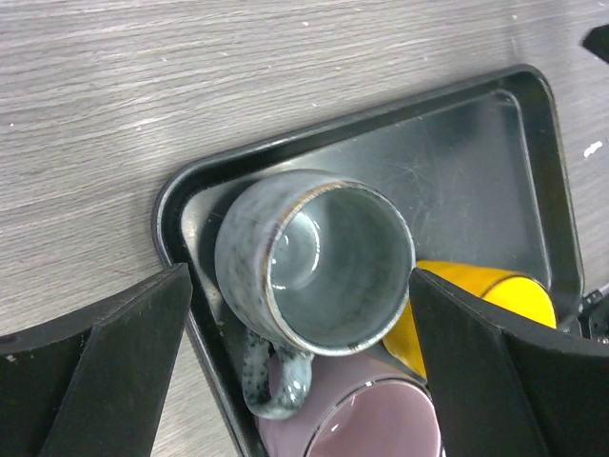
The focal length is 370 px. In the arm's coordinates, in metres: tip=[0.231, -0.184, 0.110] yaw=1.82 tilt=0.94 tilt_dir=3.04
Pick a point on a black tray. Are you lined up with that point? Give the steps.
Black tray: pixel (466, 156)
Where the gripper would land, going straight down: (237, 253)
Gap right in the picture ≈ 0.195 m
Gap up in the picture ≈ 0.076 m
Picture right, in the arm's axes = (cos(yaw), sin(yaw)) = (cos(1.82), sin(1.82)) = (-0.247, 0.969)
Picture up, in the arm's axes = (-sin(yaw), cos(yaw)) = (-0.969, -0.247)
Move = gap right × picture right + gap up × picture up = 0.195 × (-0.247, 0.969) + 0.076 × (-0.969, -0.247) = (-0.122, 0.170) m
New position = tip + move = (0.231, -0.184) + (-0.122, 0.170) = (0.109, -0.014) m
Length of the move = √((-0.122)² + 0.170²) = 0.209 m
Lined up (within 0.02 m)? 0.209 ≥ 0.02, so no
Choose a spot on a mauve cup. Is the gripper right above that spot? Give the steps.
Mauve cup: pixel (364, 408)
Where the gripper would land, going straight down: (237, 253)
Gap right in the picture ≈ 0.080 m
Gap up in the picture ≈ -0.104 m
Picture right, in the arm's axes = (cos(yaw), sin(yaw)) = (cos(1.82), sin(1.82)) = (-0.247, 0.969)
Picture up, in the arm's axes = (-sin(yaw), cos(yaw)) = (-0.969, -0.247)
Move = gap right × picture right + gap up × picture up = 0.080 × (-0.247, 0.969) + (-0.104) × (-0.969, -0.247) = (0.081, 0.103) m
New position = tip + move = (0.231, -0.184) + (0.081, 0.103) = (0.312, -0.081) m
Length of the move = √(0.081² + 0.103²) = 0.131 m
Lined up (within 0.02 m)? 0.131 ≥ 0.02, so no
